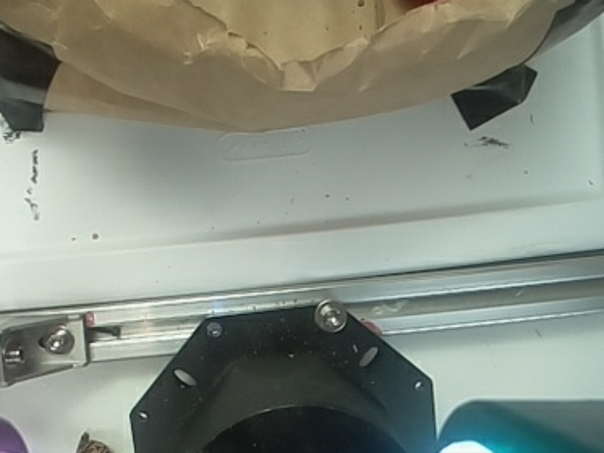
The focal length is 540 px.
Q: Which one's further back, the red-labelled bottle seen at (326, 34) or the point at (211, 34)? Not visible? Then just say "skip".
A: skip
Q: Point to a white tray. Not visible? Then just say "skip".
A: (272, 215)
